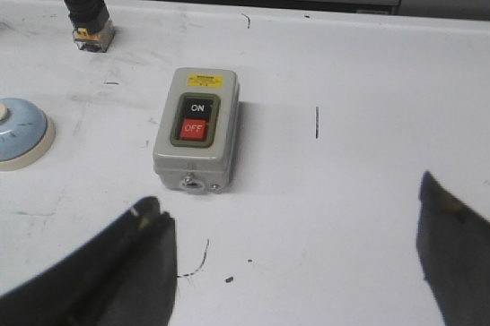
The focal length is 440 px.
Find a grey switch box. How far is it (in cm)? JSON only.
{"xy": [194, 148], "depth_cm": 33.6}
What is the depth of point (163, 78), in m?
0.448
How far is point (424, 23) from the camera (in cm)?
51.4
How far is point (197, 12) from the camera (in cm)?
51.3
